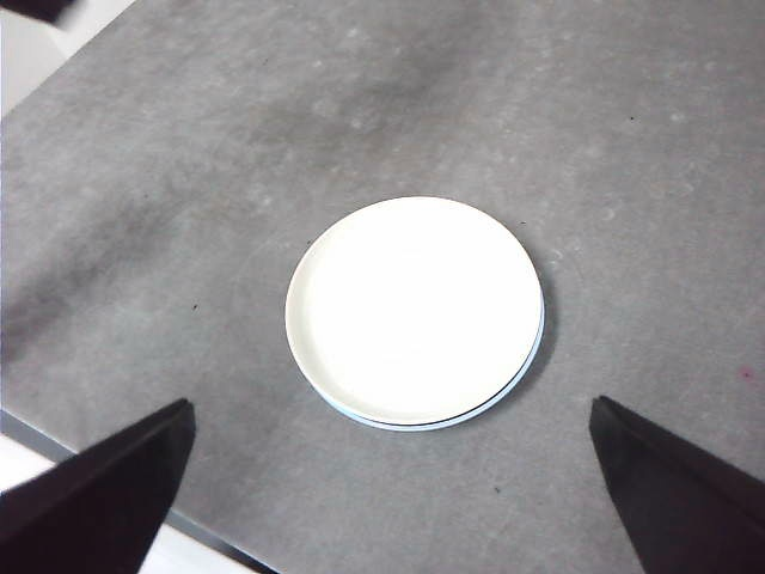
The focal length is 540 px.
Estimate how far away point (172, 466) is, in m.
0.11
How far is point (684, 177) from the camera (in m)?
0.48
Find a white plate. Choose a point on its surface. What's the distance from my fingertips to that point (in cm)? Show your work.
Where the fingertips would meet: pixel (396, 414), depth ~ 12.3 cm
White plate: pixel (412, 311), depth ~ 45.4 cm
Ahead = object depth - fingertip depth = 45.4 - 12.3 = 33.1 cm
Right of the fingertips ~ 1.7 cm
Down from the fingertips ~ -0.7 cm
Distance = sqrt(ahead**2 + right**2 + down**2) = sqrt(33.1**2 + 1.7**2 + (-0.7)**2) = 33.2 cm
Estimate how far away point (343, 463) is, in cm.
39.7
